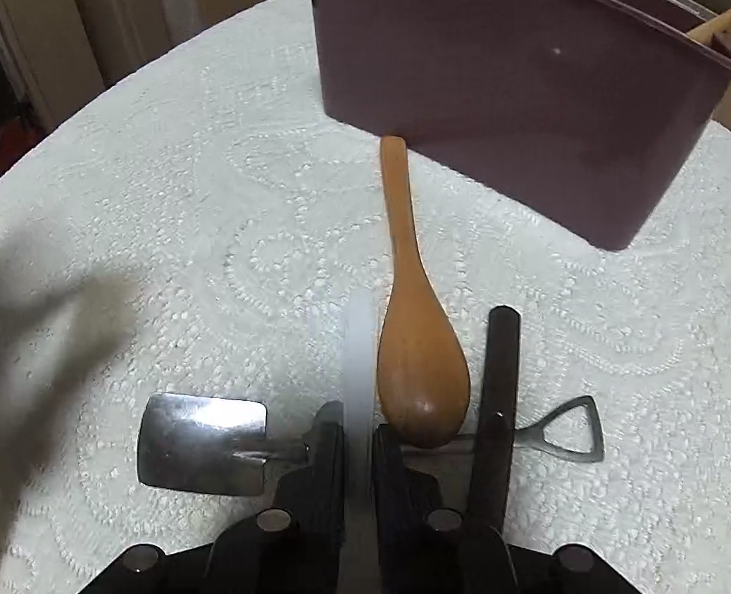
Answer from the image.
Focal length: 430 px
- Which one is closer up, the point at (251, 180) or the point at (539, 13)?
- The point at (539, 13).
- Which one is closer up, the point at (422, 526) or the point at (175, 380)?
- The point at (422, 526).
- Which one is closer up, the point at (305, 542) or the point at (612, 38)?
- The point at (305, 542).
